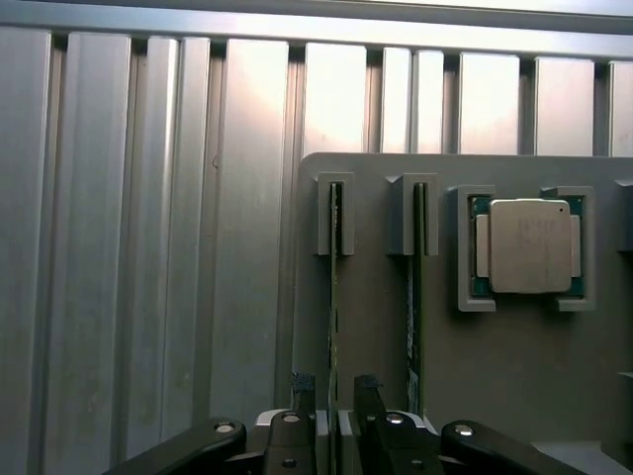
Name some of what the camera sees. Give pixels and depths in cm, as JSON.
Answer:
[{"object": "grey holder", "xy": [371, 326], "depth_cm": 18.6}, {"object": "square silver processor", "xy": [529, 246], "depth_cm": 17.6}]

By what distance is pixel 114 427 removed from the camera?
0.188 meters

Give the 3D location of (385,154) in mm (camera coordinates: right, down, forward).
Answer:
(34, -43, 191)

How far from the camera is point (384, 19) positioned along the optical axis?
19.9cm

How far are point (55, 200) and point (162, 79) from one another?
80 mm

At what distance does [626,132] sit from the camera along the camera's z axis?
20.1 centimetres

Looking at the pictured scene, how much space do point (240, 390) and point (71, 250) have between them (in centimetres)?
10.8

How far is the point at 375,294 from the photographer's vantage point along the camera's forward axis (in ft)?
0.612

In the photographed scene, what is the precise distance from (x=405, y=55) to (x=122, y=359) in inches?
8.18

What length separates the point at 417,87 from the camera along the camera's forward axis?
0.198 meters

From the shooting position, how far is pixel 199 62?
0.195 metres

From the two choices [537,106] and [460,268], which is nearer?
[460,268]

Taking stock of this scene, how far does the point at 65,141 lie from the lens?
192 mm

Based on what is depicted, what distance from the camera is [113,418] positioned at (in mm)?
188

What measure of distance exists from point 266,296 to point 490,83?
0.157 metres

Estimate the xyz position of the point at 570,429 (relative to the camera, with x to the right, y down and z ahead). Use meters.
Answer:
(0.125, 0.092, 0.189)
